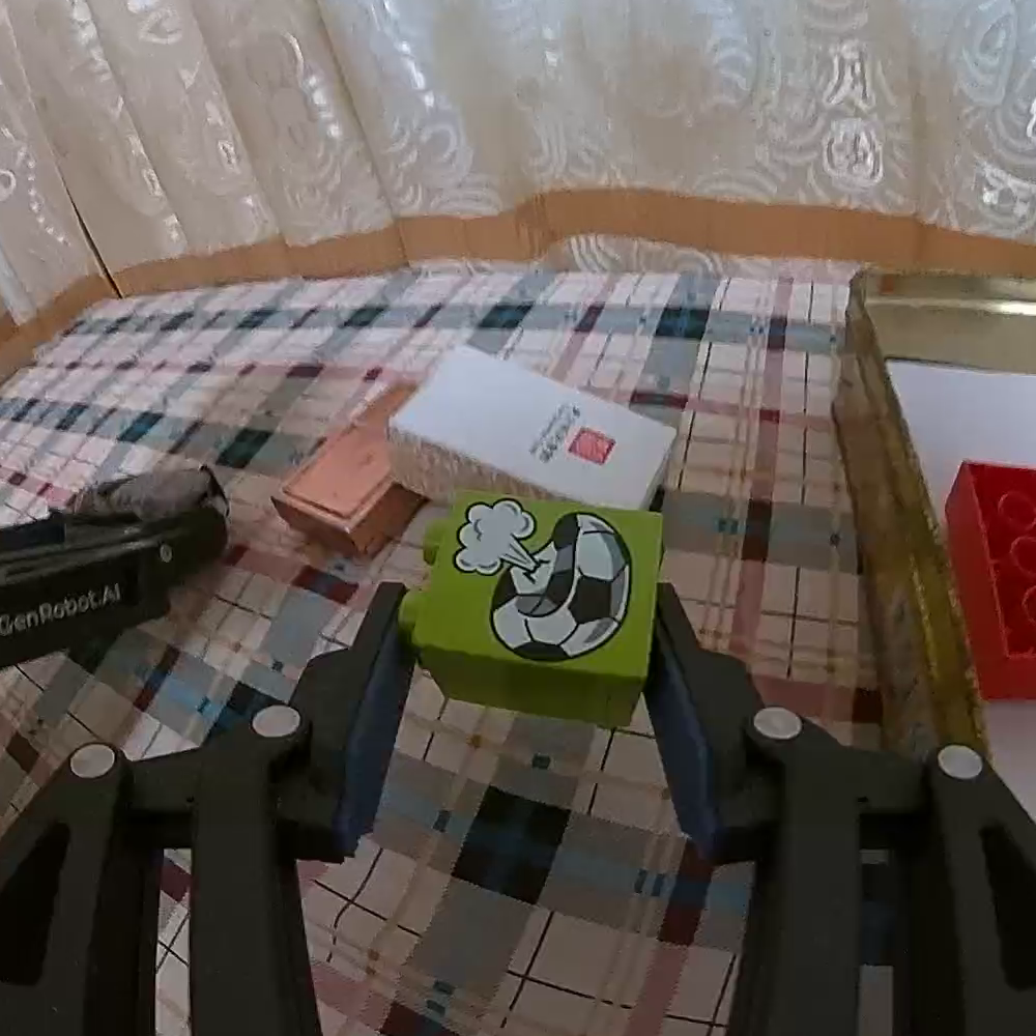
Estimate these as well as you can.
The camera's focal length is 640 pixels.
Measure the red brick at (1020, 594) to the tray at (907, 552), straight line. In cm, please. Leave out the unit.
=> 3.6
How wide is the green block where the fingers would close on it? In cm, please. Leave out the unit.
=> 3.9
So how far away from us is the green block in this picture? In cm, please. Leave out the unit.
=> 10.2
